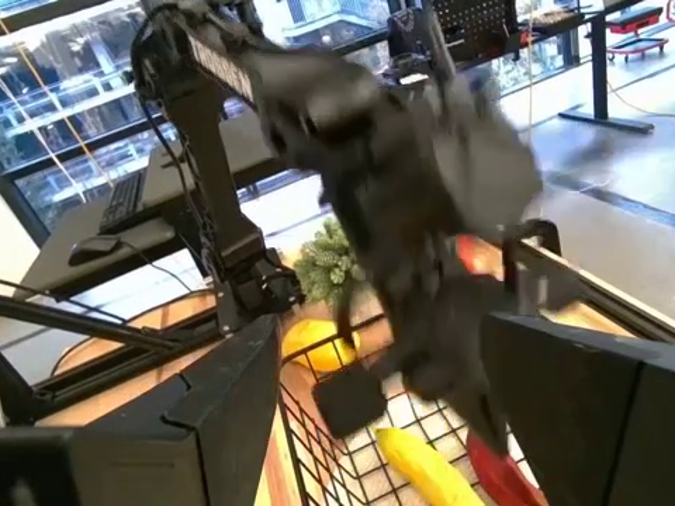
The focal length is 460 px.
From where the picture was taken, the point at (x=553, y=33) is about 2468 mm away.
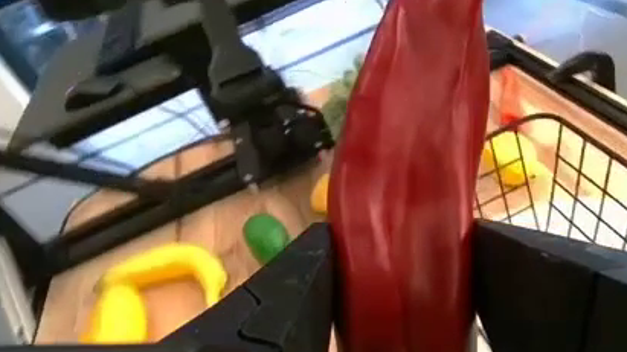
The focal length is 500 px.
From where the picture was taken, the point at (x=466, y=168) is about 95 mm away.
